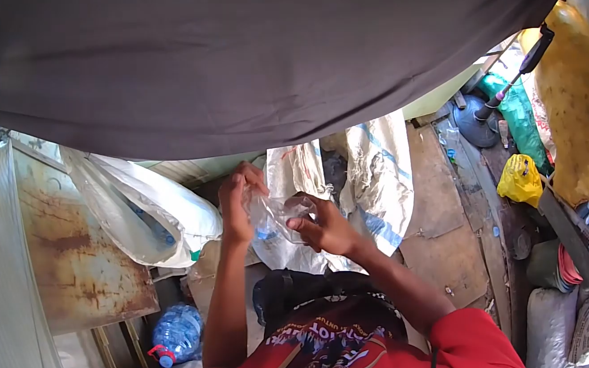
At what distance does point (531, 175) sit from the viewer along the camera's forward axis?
128.5cm

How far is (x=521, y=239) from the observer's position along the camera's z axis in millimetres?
1294

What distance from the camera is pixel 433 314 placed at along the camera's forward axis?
37.7cm

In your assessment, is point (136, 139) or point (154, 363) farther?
point (154, 363)

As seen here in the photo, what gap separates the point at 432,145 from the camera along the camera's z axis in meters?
1.521

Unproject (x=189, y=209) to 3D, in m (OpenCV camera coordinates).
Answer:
(-0.411, 0.098, 1.020)

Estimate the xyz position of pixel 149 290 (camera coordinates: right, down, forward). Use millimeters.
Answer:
(-737, 536, 1175)

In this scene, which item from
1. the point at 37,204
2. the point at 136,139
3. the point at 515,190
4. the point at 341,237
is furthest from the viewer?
the point at 515,190

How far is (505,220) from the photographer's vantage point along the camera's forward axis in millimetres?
1366

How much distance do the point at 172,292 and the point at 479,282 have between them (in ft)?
7.121

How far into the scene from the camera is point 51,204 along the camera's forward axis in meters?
0.710

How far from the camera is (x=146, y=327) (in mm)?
1113

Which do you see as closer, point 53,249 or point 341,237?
point 341,237

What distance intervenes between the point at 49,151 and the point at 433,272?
1.938 metres

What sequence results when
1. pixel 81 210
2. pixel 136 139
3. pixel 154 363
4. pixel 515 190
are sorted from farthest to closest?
pixel 515 190
pixel 154 363
pixel 81 210
pixel 136 139

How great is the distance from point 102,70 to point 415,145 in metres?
1.563

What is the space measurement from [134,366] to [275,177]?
1.134 metres

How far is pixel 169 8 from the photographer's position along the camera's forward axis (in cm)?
43.5

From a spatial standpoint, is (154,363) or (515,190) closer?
(154,363)

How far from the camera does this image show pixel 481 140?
1472mm

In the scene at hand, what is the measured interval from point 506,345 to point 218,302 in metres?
0.417

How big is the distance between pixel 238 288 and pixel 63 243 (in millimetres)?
821

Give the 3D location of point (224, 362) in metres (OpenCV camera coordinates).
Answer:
(-0.110, 0.284, 0.359)
